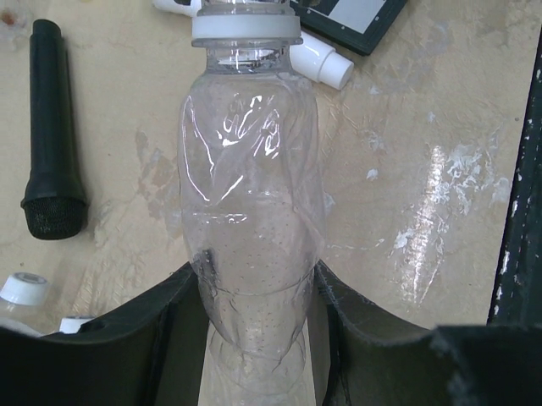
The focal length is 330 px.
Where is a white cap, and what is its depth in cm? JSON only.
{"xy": [23, 288], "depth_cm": 26.3}
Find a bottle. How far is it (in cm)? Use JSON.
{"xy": [315, 58], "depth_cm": 27.7}
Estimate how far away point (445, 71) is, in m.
0.28
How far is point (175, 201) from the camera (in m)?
0.31
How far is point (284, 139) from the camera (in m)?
0.09
